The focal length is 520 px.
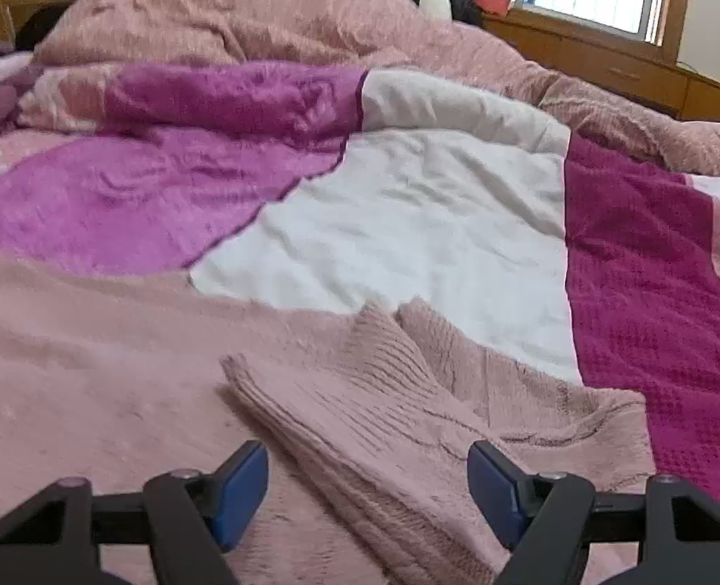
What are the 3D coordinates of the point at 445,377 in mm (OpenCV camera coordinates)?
(46, 45, 274)

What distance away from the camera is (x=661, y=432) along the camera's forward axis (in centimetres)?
25.2

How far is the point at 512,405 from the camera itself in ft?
0.869

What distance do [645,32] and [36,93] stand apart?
8.715 ft

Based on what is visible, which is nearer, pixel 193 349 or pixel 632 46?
pixel 193 349

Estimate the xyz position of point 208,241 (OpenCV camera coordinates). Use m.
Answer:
(-0.126, -0.043, 0.420)

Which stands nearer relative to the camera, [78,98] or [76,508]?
[76,508]

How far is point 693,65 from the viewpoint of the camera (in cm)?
207.1

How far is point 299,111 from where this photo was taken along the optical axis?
691 millimetres

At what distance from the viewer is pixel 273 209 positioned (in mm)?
478

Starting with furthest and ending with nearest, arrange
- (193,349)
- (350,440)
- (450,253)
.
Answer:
(450,253), (193,349), (350,440)

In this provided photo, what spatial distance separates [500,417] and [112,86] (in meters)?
0.718

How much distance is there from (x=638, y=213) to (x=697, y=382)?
251 mm

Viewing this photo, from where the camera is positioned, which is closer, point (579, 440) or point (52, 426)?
point (52, 426)

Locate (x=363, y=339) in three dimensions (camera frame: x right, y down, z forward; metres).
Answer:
(0.002, 0.026, 0.283)

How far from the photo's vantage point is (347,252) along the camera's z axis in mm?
408

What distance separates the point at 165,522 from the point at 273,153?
2.008ft

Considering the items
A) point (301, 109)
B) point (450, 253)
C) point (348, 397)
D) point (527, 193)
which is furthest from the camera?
point (301, 109)

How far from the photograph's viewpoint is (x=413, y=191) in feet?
1.771

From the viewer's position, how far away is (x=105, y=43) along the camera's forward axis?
750 mm

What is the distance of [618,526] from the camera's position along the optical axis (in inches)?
3.13

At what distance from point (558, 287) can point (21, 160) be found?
699 mm

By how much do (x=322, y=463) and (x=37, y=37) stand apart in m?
1.350
